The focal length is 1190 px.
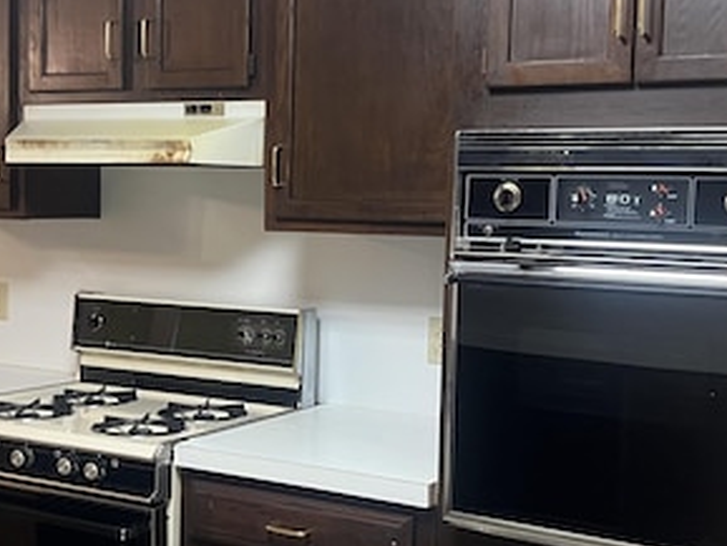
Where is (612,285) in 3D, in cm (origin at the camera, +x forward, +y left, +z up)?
(212, -44, -2)

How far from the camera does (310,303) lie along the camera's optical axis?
3.13 metres

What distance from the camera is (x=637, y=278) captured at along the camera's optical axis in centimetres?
209

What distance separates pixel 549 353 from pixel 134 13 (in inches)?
58.2

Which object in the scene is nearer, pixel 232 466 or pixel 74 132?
pixel 232 466

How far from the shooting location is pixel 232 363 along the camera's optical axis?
3164mm

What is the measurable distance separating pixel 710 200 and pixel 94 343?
198cm

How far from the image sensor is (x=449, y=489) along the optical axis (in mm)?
2292

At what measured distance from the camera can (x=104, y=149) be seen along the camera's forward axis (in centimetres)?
295

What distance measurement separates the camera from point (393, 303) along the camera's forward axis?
3.01 metres

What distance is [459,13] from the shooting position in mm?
2333

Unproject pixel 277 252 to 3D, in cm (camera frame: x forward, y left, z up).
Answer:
(320, 23, 5)

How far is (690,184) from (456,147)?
0.46 metres

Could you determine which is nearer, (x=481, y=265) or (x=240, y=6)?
(x=481, y=265)

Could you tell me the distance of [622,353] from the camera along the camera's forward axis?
2119 millimetres

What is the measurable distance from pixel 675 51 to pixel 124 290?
190cm

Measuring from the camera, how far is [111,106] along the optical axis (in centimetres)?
307

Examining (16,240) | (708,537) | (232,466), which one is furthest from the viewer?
(16,240)

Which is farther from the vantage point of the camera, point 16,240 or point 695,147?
point 16,240

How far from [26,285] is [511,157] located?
1962mm

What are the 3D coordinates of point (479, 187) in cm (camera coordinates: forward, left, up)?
(228, -22, 16)

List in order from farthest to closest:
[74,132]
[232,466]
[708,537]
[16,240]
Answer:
1. [16,240]
2. [74,132]
3. [232,466]
4. [708,537]

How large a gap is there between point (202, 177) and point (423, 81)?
934 millimetres
